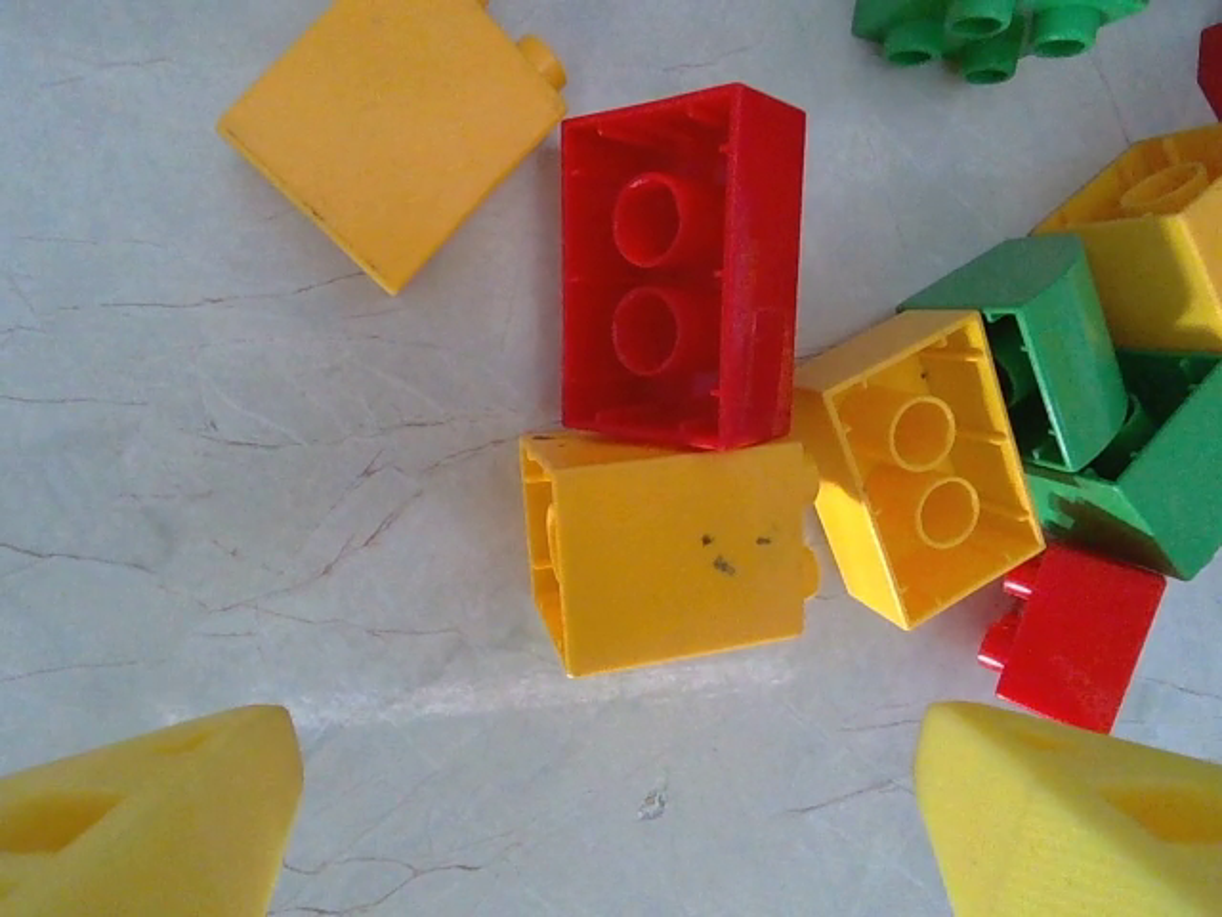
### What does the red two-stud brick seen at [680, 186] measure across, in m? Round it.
0.04 m

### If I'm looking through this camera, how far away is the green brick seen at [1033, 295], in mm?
119 mm

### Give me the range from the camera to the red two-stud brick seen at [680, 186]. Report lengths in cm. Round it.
10 cm

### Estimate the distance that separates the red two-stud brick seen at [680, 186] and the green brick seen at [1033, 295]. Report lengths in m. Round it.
0.06 m

